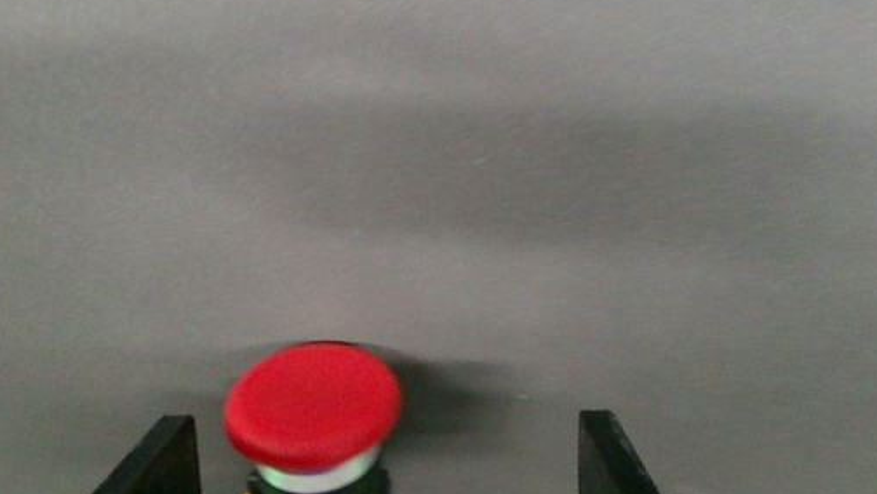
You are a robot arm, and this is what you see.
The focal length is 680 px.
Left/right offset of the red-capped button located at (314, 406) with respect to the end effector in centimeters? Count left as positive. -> 1.6
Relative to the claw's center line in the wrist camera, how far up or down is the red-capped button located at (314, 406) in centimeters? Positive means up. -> 1.9
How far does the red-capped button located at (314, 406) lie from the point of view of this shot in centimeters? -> 14.8
